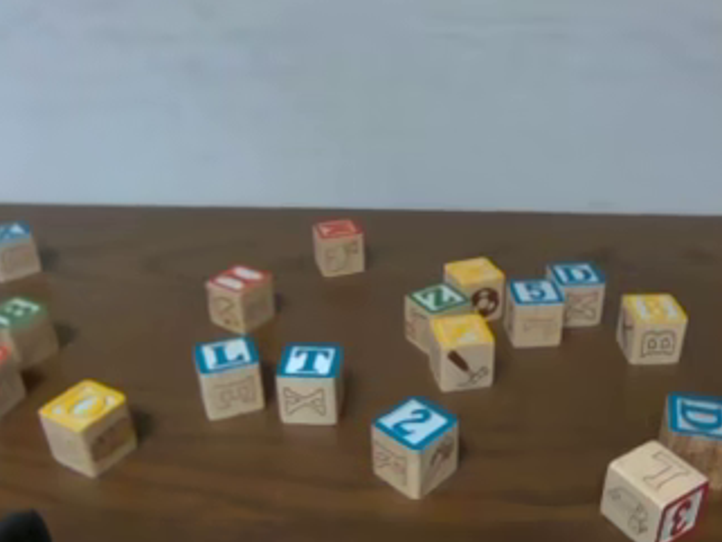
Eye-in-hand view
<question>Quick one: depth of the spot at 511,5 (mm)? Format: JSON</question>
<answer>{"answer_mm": 535}</answer>
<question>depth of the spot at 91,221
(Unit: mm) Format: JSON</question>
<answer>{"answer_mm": 631}</answer>
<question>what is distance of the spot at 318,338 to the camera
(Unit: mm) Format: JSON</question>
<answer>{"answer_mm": 454}</answer>
